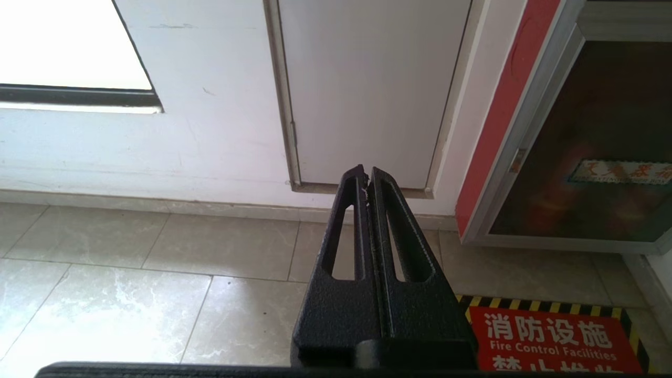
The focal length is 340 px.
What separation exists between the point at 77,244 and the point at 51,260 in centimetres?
10.0

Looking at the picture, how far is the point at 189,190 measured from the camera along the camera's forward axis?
1.42 meters

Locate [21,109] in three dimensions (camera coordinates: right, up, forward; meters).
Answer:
(-1.106, 0.275, 1.198)

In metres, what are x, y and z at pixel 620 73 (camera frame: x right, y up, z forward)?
(0.617, 0.249, 0.739)

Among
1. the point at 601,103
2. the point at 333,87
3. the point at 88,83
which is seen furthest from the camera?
the point at 88,83

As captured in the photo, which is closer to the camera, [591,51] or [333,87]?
[591,51]

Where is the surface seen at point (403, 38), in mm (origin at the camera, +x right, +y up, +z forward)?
(183, 410, 931)

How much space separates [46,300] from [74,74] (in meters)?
0.82

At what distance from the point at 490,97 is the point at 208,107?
87.1cm

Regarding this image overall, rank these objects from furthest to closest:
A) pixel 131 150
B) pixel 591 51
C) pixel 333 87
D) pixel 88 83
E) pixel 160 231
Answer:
pixel 160 231
pixel 131 150
pixel 88 83
pixel 333 87
pixel 591 51

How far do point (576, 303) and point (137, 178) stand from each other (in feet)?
5.70

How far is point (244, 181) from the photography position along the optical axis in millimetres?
1348

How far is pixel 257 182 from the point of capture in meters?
1.35

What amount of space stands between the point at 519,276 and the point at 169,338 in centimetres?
127.5

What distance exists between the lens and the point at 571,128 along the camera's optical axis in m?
0.84

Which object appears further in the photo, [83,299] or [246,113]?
[83,299]

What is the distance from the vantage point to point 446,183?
1261 millimetres

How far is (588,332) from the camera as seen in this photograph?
3.720 feet

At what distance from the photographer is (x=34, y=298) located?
4.104 feet

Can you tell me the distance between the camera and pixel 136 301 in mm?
1238

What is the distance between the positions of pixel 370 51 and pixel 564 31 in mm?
463

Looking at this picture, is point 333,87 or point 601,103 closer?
point 601,103

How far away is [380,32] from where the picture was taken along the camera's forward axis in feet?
3.03
